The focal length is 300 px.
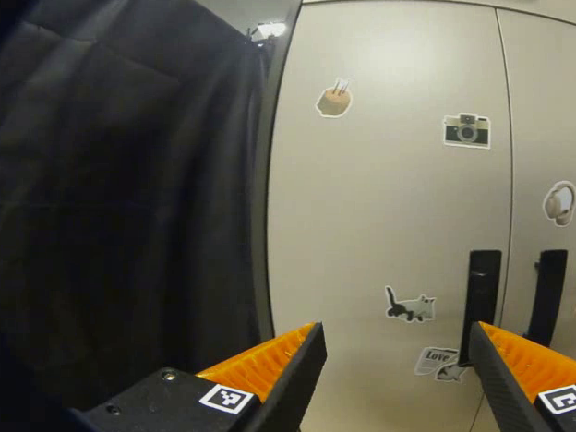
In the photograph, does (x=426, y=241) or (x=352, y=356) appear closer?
(x=426, y=241)

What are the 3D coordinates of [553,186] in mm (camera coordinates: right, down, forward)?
(250, -31, 197)

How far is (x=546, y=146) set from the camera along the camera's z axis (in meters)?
0.197

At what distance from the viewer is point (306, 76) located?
0.291m

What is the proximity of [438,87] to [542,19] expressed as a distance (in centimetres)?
20.3

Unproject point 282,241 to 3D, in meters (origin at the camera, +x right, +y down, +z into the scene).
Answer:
(-0.007, 0.029, 0.303)

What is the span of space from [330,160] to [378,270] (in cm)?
13.1

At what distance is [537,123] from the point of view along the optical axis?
199 mm

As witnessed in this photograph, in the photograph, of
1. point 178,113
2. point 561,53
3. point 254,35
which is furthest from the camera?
point 254,35

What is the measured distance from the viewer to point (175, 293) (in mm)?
786

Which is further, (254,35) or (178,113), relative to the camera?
(254,35)

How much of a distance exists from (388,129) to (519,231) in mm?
173

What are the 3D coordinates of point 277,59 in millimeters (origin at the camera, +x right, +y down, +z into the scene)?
(-28, -200, 302)

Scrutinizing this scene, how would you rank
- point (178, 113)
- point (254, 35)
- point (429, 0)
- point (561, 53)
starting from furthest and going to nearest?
point (254, 35) → point (178, 113) → point (429, 0) → point (561, 53)

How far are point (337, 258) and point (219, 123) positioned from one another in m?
0.789

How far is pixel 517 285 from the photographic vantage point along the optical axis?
0.216 m

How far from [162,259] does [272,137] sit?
23.30 inches

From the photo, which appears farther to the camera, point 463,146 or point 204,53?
point 204,53

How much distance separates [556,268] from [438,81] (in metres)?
0.239

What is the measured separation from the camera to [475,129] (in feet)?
0.746

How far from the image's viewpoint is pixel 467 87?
0.747 feet

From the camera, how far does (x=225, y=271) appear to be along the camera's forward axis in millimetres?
1000

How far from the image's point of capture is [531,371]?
2.66 inches
